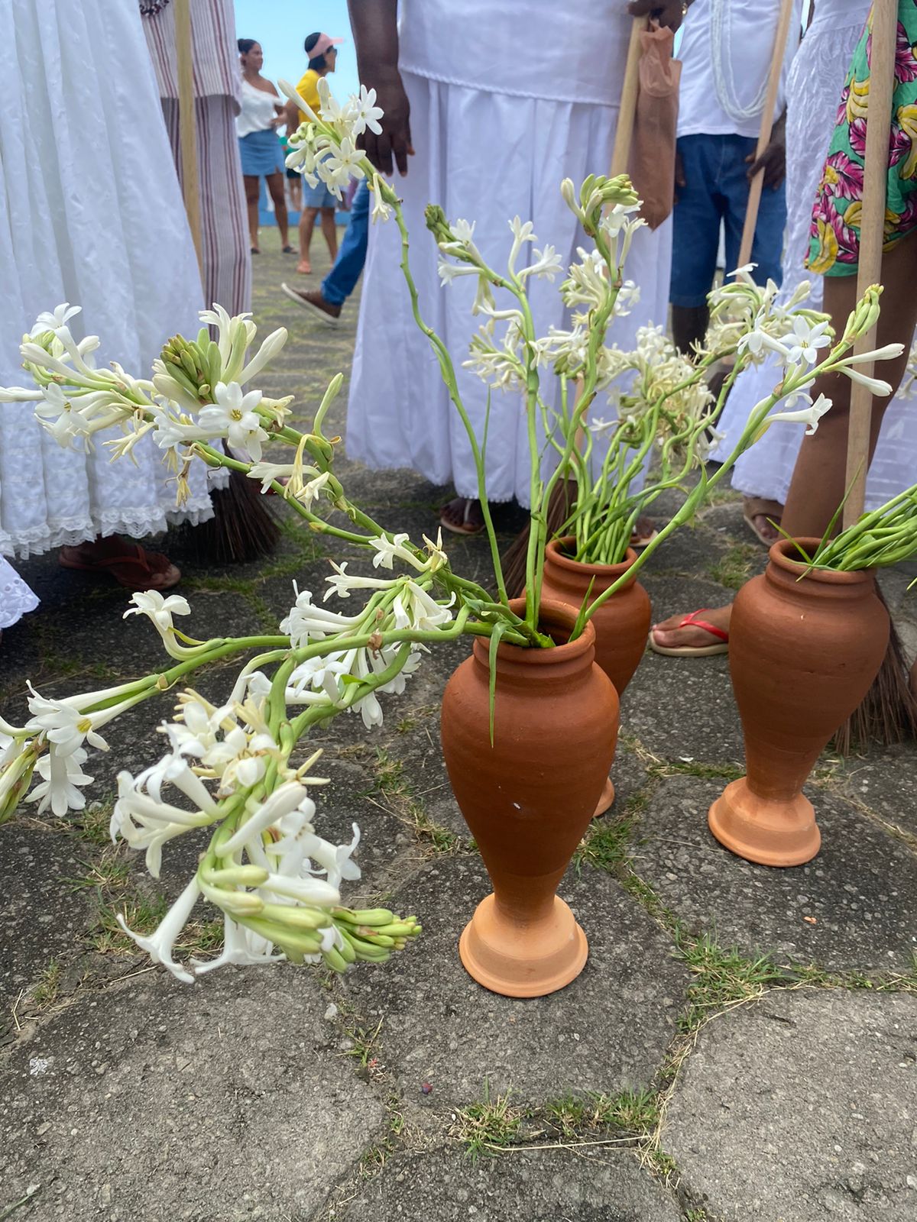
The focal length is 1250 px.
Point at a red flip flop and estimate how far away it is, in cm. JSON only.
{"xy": [132, 570], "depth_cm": 181.9}
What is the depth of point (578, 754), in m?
1.070
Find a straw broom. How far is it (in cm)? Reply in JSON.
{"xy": [619, 164], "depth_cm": 162.8}
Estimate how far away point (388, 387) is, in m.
1.973
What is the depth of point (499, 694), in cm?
107.8
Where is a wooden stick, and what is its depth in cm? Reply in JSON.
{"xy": [621, 138], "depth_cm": 162.0}
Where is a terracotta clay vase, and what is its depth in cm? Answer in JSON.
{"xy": [529, 797], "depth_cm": 107.6}
